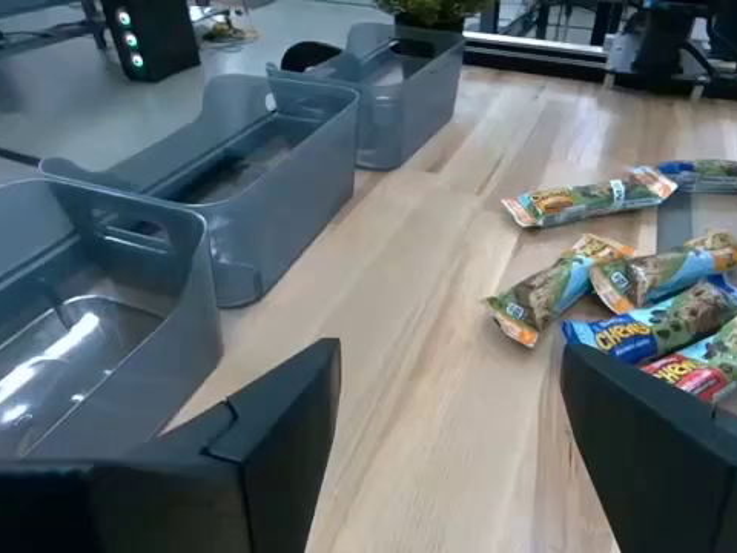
What's the length of the vector from the spot at pixel (395, 407) to the spot at pixel (476, 380) (meters)? No need to be exact.
0.05 metres
From the viewpoint of this shot, is the spot at pixel (395, 407) under 0.6 metres away? Reply YES or NO.
YES
Of the two, the spot at pixel (476, 380) and the spot at pixel (650, 418), which is closest to the camera?
The spot at pixel (650, 418)
Which is closest to the camera between the spot at pixel (243, 377) and the spot at pixel (687, 529)?
The spot at pixel (687, 529)
Give me the depth of the spot at pixel (694, 240). In meters, please. No need to be exact.
0.33 metres
